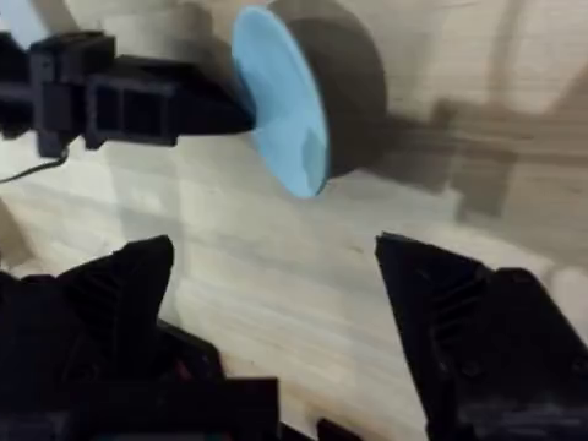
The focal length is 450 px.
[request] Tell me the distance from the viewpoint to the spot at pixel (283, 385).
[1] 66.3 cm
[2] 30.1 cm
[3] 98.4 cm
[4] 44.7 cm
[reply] 4
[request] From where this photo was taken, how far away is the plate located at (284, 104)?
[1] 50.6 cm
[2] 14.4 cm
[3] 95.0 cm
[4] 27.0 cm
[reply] 4
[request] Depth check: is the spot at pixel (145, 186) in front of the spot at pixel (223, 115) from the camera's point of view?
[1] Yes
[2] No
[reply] 2
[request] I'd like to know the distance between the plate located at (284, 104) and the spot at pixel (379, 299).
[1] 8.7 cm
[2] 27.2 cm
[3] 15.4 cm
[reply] 3
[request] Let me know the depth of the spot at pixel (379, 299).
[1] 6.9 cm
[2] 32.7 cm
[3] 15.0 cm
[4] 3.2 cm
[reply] 2
